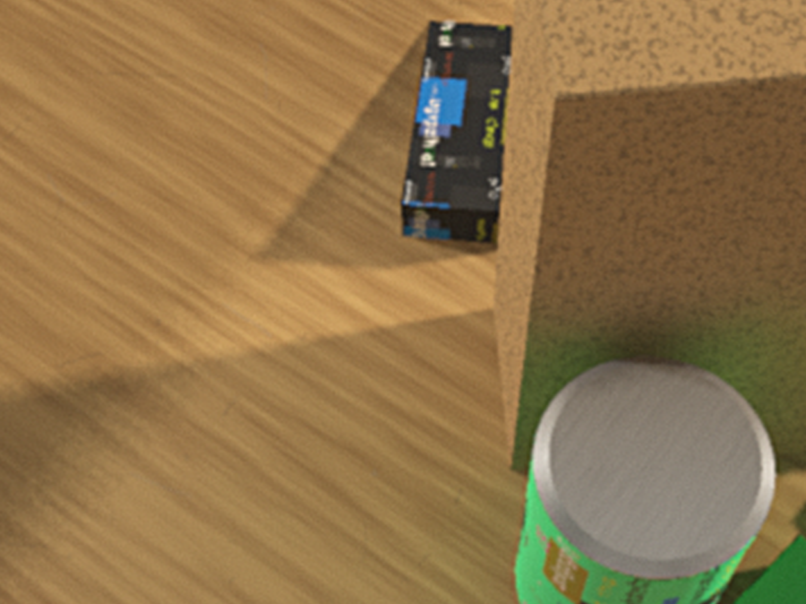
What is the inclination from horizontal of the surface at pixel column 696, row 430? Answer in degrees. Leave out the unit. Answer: 0
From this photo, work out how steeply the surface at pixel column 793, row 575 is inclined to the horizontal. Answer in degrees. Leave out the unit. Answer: 0
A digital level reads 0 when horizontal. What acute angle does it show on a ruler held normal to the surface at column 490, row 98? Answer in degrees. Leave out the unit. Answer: 76
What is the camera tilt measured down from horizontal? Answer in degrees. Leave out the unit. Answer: 64
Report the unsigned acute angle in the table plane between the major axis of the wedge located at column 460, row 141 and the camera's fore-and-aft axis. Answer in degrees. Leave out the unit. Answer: 9
